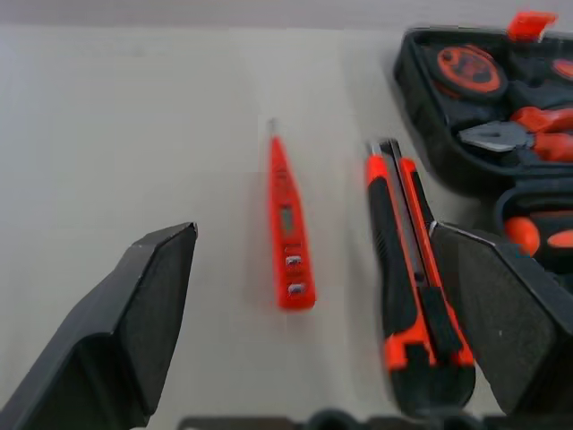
The camera sees the tester screwdriver at (288, 235) at a depth of 0.162m.
The Euclidean distance from pixel (528, 264) to the tester screwdriver at (288, 235) measures 0.103m.
The distance from the camera to pixel (352, 184) exceeds that to pixel (441, 398) by 0.049m.
The distance from the camera to pixel (465, 76) is 0.227m.
A string stretched from pixel (465, 76) to pixel (366, 165) would measure 0.102m.
